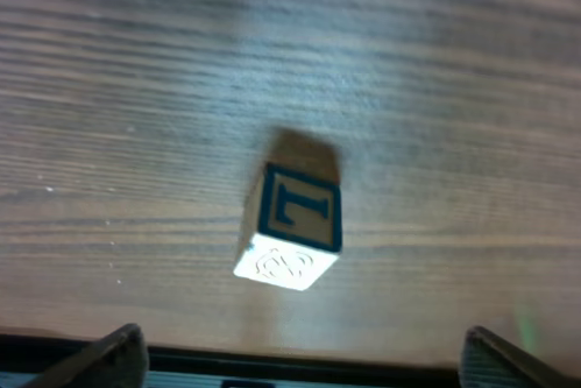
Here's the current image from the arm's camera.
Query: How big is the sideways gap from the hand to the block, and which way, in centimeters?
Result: left 0.4 centimetres
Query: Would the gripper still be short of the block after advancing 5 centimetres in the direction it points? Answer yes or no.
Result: no
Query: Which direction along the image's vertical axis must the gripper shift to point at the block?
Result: up
